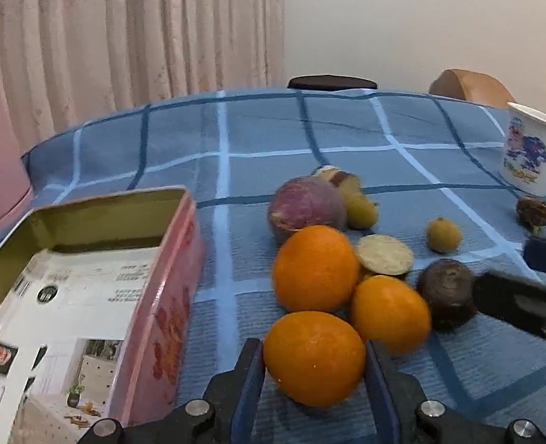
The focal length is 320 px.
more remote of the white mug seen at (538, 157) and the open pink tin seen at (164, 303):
the white mug
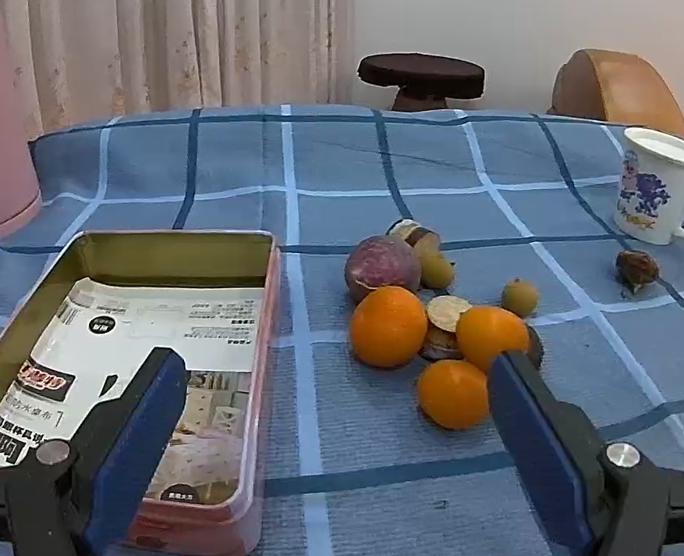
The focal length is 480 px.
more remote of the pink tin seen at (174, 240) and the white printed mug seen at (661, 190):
the white printed mug
